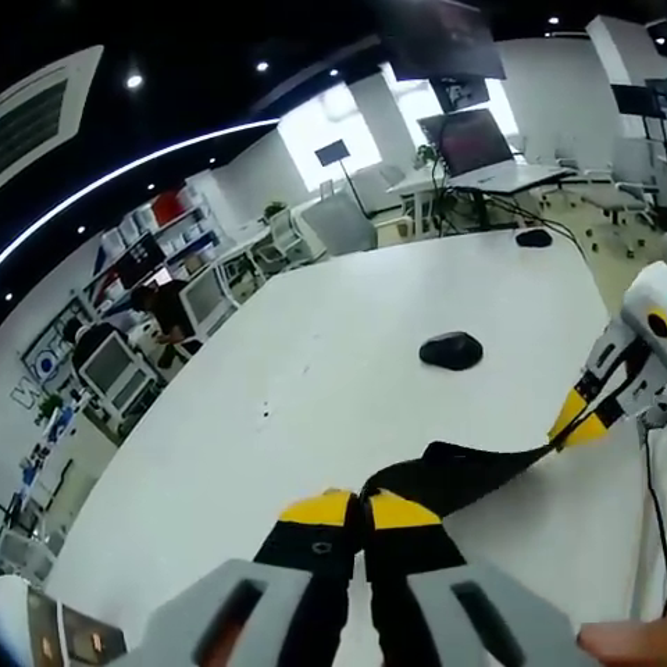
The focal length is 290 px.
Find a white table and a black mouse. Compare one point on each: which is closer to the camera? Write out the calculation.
White table: at (313, 402), depth ~ 50.4 cm
Black mouse: at (450, 350), depth ~ 42.2 cm
Compare the depths: 42.2 < 50.4
Closer: black mouse
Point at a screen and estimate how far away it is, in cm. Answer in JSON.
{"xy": [473, 139], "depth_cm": 73.7}
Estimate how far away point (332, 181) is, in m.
3.682
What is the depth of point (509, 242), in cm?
67.1
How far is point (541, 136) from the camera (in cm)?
262.9
